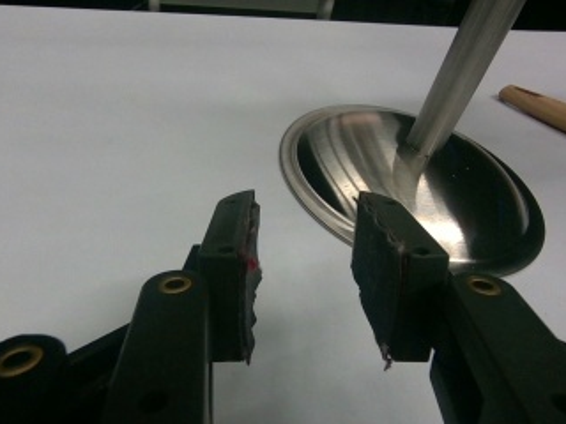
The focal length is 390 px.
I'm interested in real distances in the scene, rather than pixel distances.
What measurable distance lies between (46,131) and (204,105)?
90mm

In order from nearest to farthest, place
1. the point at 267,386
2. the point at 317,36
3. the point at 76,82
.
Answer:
the point at 267,386 < the point at 76,82 < the point at 317,36

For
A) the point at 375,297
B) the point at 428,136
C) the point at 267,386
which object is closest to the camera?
the point at 375,297

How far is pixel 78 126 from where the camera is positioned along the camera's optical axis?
20.3 centimetres

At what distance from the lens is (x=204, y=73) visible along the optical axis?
27.3 centimetres

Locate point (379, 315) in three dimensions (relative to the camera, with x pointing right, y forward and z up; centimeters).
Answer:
(2.1, 8.4, -2.2)

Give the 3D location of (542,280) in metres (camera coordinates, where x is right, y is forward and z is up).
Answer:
(0.120, 0.180, -0.031)

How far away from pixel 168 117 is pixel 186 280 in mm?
174

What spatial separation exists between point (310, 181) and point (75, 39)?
21.7 cm

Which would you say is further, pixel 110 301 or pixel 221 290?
pixel 110 301

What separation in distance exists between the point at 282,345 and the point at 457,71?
0.471 feet

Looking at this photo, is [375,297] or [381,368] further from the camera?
[381,368]

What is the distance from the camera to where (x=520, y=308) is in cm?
6.3

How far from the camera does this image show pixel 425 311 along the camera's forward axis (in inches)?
2.96

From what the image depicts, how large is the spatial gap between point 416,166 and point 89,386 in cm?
19.8

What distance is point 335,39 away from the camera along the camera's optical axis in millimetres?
371

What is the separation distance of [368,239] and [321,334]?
0.061 metres

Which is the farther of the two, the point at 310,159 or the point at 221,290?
the point at 310,159

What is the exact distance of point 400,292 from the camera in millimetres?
74

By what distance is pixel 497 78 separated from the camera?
14.62 inches

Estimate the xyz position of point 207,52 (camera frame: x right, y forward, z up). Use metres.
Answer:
(-0.060, 0.301, 0.127)

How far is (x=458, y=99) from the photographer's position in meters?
0.186

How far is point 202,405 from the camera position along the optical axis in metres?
0.047
